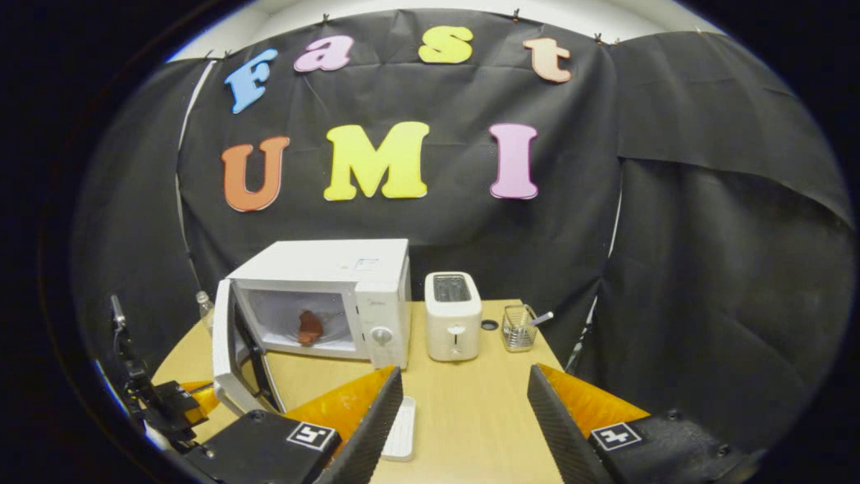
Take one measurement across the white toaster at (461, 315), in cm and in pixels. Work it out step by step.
Real size ≈ 12.1 cm
Endpoints: (427, 317), (481, 315)
Apparent size = √((481 − 427)² + (317 − 315)²) = 54 px
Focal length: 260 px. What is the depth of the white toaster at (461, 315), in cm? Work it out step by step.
Distance from the camera = focal length × real size / apparent size = 260 × 12.1 / 54 = 58.3 cm
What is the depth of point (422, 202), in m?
0.88
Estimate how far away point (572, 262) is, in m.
0.99
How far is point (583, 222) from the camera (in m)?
0.92
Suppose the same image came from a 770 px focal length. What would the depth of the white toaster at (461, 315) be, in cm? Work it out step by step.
Distance from the camera = focal length × real size / apparent size = 770 × 12.1 / 54 = 172.5 cm
